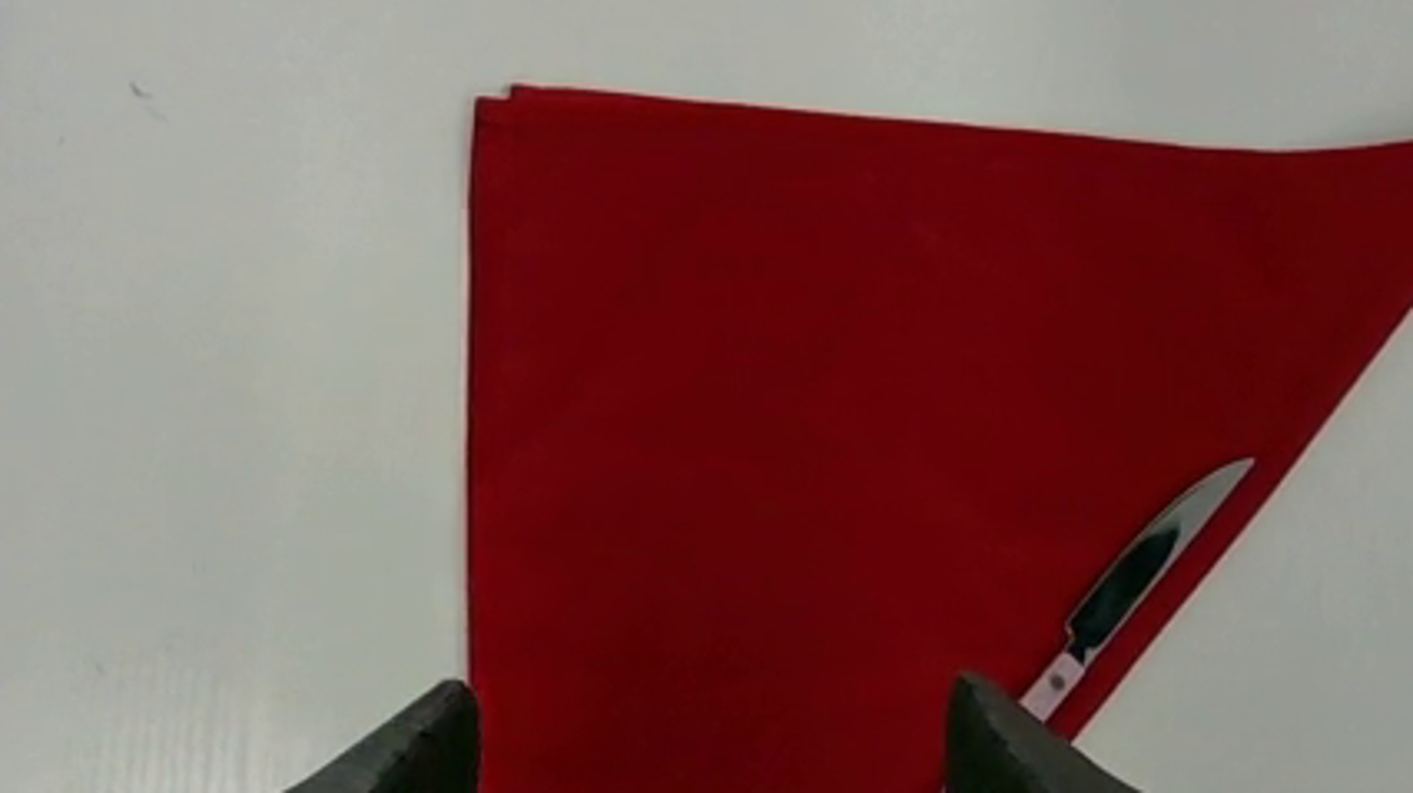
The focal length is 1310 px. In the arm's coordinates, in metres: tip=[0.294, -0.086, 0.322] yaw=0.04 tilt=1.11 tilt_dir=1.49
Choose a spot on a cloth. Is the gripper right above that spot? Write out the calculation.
Cloth: pixel (834, 389)
Where the gripper would land: (506, 777)
Gap right in the image ≈ 0.120 m
Gap up in the image ≈ 0.146 m
Image right, in the arm's axes = (cos(yaw), sin(yaw)) = (cos(0.04), sin(0.04)) = (0.999, 0.040)
Image up, in the arm's axes = (-sin(yaw), cos(yaw)) = (-0.040, 0.999)
Move = gap right · image right + gap up · image up = 0.120 · (0.999, 0.040) + 0.146 · (-0.040, 0.999) = (0.114, 0.151) m
Target = tip + move = (0.294, -0.086) + (0.114, 0.151) = (0.408, 0.065) m
Length of the move = √(0.114² + 0.151²) = 0.189 m
Lined up (within 0.02 m)? 0.189 ≥ 0.02, so no
